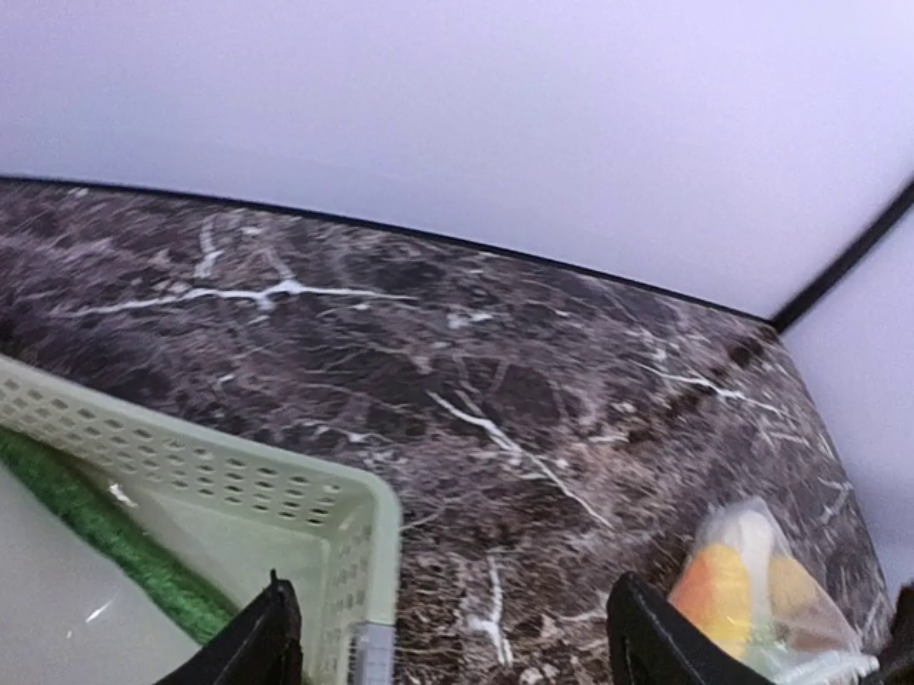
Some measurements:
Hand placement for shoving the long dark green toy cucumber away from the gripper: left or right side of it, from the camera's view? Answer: Right
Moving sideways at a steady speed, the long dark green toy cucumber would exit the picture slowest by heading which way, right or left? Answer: Right
